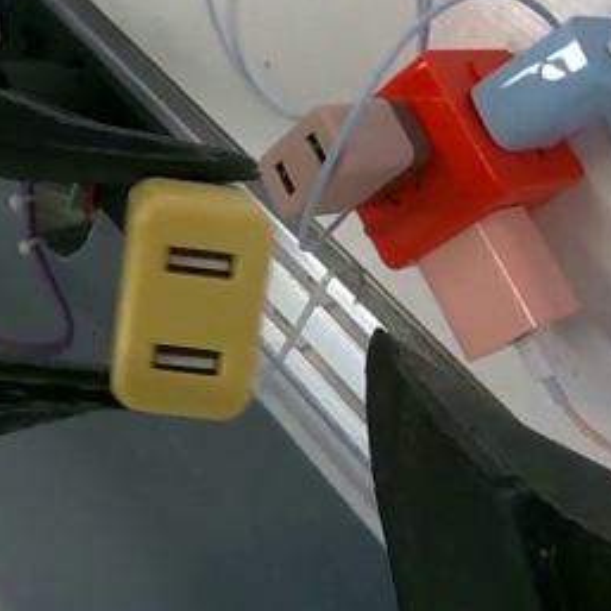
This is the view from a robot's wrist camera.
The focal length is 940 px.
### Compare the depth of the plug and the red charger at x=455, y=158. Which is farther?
red charger

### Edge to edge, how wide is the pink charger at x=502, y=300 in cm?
4.3

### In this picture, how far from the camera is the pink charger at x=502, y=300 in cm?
32.0

